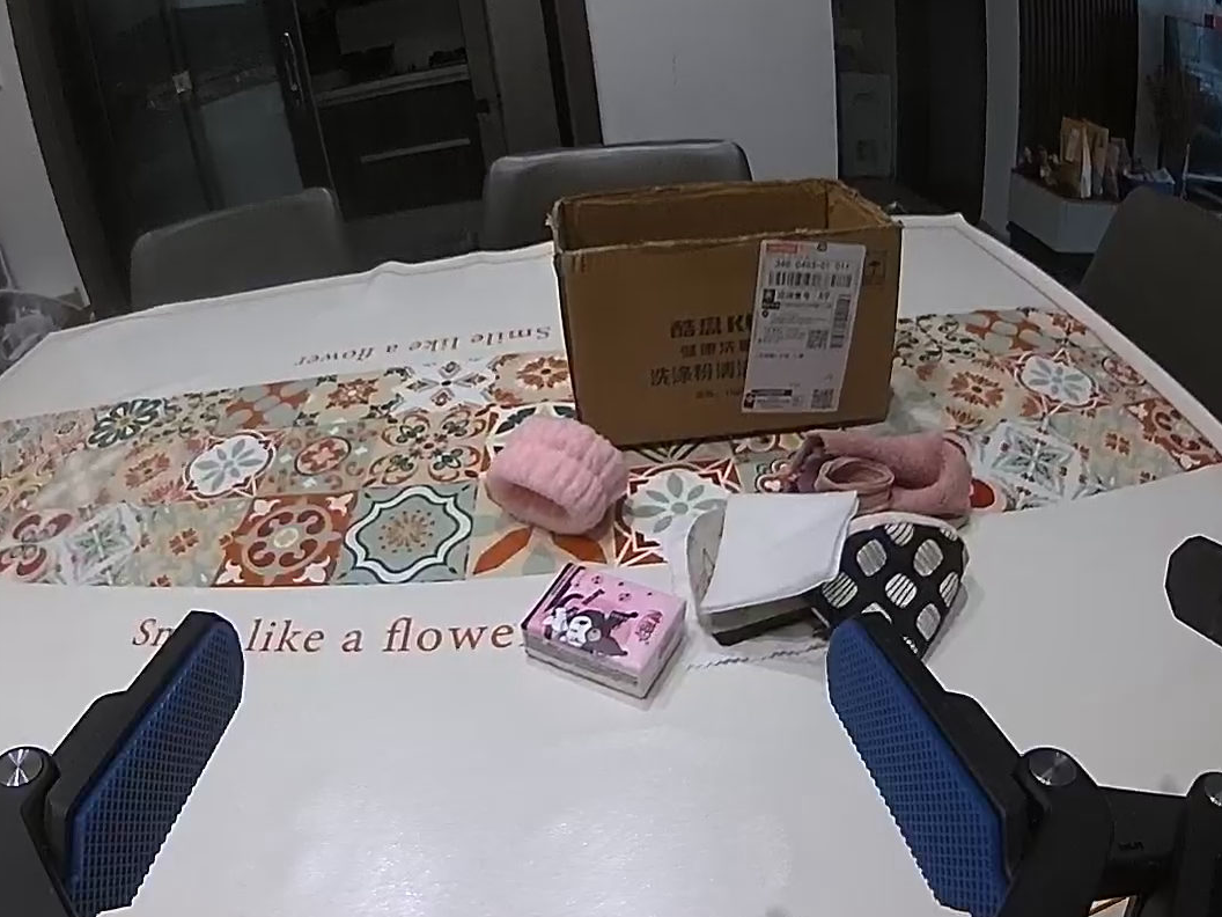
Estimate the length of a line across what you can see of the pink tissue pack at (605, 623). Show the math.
Actual size ≈ 5.7 cm
Edge pixels: (584, 678), (624, 577)
Size in pixels = √((624 − 584)² + (678 − 577)²) = 109 px
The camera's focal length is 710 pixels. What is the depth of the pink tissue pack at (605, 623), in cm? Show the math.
Distance from the camera = focal length × actual size ÷ size in pixels = 710 × 5.7 ÷ 109 = 37.1 cm
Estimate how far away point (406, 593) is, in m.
0.421
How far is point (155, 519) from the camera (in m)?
0.518
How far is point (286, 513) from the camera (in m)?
0.506
